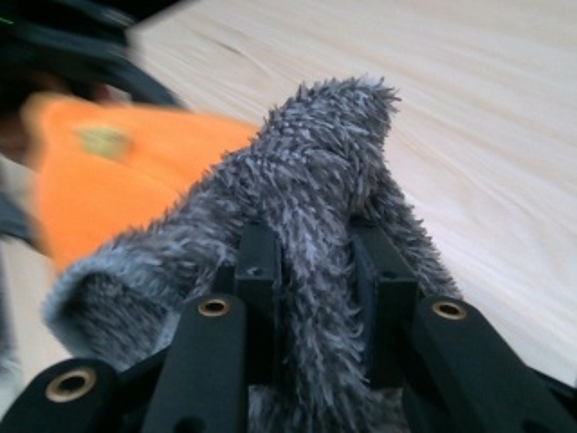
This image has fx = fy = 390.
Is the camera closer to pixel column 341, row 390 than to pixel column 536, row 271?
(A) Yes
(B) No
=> A
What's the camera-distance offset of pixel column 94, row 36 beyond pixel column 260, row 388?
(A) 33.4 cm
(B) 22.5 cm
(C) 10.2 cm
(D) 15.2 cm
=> C
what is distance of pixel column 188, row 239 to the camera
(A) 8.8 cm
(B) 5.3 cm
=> A
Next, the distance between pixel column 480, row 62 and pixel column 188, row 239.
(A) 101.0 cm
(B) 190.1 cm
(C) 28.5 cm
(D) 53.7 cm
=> C
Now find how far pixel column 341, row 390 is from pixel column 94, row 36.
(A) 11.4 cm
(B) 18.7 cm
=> B
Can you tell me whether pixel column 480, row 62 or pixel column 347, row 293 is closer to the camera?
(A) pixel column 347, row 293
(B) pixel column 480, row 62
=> A
